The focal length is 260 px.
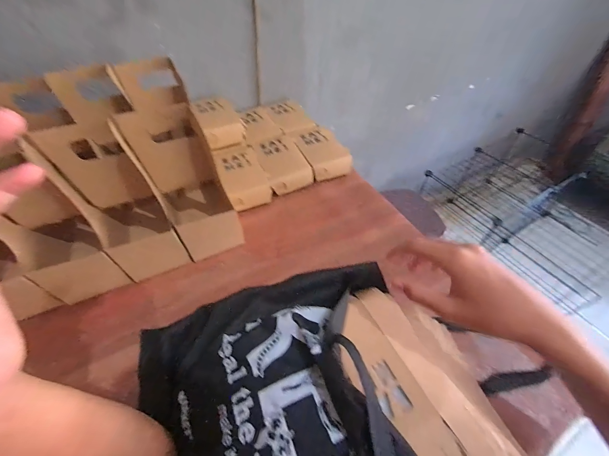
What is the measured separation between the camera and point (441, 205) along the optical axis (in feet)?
4.791

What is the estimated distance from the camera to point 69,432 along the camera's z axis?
16.7cm

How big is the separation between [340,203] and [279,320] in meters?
0.301

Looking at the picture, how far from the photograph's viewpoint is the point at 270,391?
0.270m

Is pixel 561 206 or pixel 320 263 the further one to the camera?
pixel 561 206

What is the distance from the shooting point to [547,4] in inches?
47.36

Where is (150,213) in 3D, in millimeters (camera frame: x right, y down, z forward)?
(-294, -27, 503)

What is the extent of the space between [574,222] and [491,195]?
415 mm

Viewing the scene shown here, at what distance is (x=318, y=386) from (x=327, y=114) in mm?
777

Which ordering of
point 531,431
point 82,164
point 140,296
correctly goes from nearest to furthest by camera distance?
point 531,431 < point 82,164 < point 140,296

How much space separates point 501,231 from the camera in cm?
135.5

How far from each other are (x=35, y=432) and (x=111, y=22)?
64.4cm

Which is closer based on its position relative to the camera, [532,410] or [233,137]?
[532,410]

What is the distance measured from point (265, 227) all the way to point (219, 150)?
8.62 inches

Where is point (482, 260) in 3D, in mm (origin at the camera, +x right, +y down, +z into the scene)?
(155, 29, 230)

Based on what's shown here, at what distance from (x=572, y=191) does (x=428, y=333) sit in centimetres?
189.6

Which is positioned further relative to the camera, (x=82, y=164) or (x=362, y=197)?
(x=362, y=197)

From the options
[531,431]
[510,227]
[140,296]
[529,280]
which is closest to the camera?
[531,431]

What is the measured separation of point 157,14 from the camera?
51.6 cm

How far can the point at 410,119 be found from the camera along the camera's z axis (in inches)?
44.51

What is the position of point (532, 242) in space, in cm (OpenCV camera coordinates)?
(109.6, 6.9, 126.6)

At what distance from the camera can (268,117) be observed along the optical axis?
67.1 cm

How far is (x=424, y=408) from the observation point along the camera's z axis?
0.260 m
